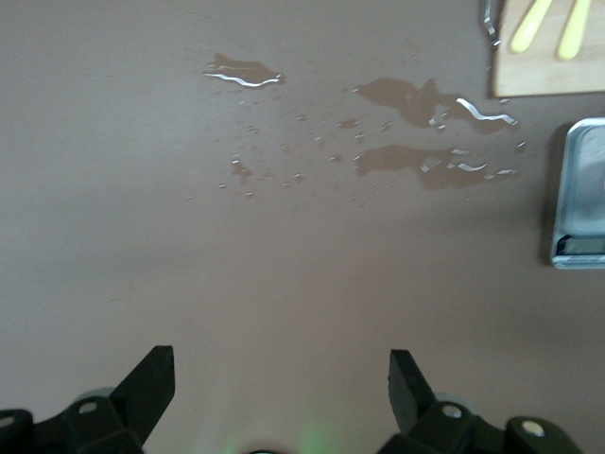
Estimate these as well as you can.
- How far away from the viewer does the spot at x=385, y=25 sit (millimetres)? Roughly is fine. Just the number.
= 474
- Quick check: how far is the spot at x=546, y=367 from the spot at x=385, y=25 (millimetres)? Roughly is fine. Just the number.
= 575
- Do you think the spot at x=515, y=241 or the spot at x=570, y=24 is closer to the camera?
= spot at x=570, y=24
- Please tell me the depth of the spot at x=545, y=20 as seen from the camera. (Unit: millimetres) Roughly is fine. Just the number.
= 441
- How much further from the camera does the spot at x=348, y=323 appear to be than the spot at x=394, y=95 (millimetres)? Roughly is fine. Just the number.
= 99
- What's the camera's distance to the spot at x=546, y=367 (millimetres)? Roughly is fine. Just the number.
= 584
